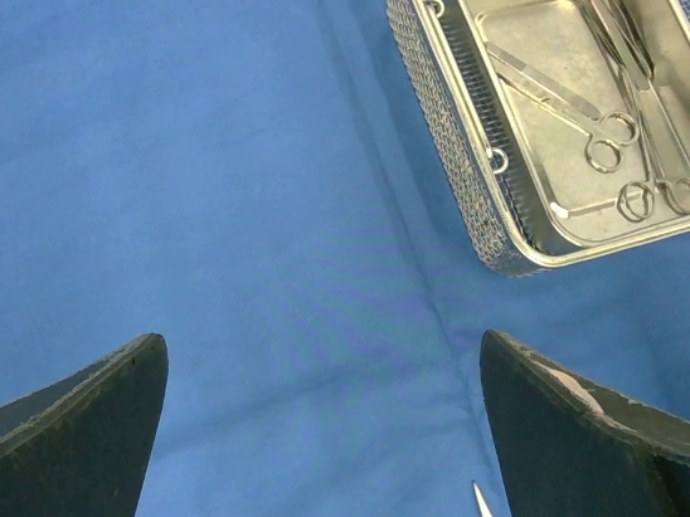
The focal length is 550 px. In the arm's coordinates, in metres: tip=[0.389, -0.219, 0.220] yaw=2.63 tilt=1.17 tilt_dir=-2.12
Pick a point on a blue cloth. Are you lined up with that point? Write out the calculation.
Blue cloth: pixel (110, 157)
Where the gripper would land if lowered straight down: (298, 397)
Offset right in the picture ≈ -0.129 m
Offset up in the picture ≈ 0.158 m
Picture right, in the arm's axes = (cos(yaw), sin(yaw)) = (cos(2.63), sin(2.63)) = (-0.872, 0.490)
Picture up, in the arm's axes = (-sin(yaw), cos(yaw)) = (-0.490, -0.872)
Move = offset right · picture right + offset up · picture up = -0.129 · (-0.872, 0.490) + 0.158 · (-0.490, -0.872) = (0.035, -0.201) m
Goal = tip + move = (0.389, -0.219) + (0.035, -0.201) = (0.424, -0.420) m
Distance to move = √(0.035² + (-0.201)²) = 0.204 m
Lined up (within 0.02 m)? 0.204 ≥ 0.02, so no
